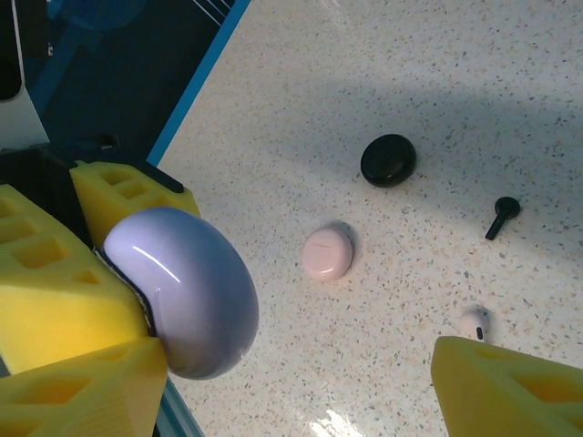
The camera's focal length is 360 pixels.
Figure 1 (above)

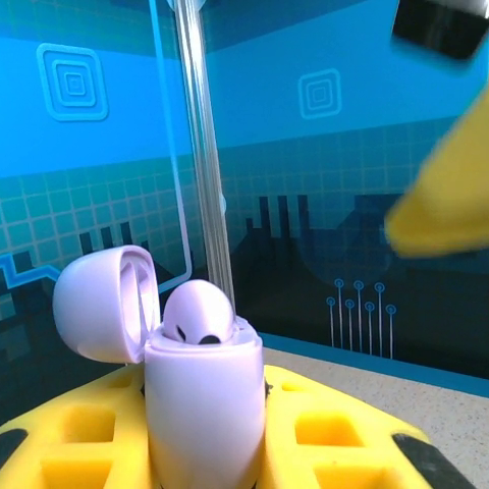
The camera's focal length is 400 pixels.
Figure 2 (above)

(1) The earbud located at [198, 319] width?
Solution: 0.5 in.
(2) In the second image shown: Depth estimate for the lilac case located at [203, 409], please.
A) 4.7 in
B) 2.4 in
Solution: B)
